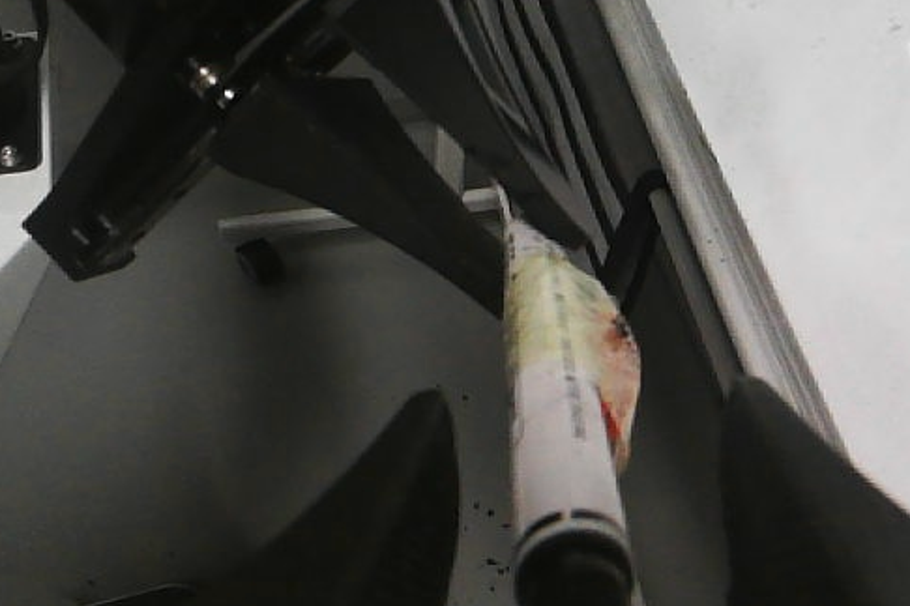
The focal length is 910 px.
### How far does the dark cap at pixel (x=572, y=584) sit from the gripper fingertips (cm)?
2.1 cm

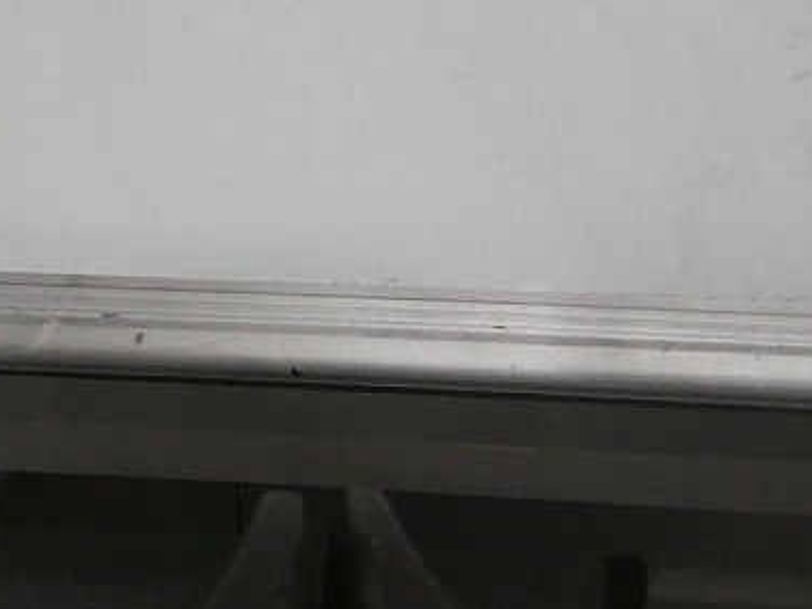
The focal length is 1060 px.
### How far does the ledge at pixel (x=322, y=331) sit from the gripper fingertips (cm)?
11.1 cm

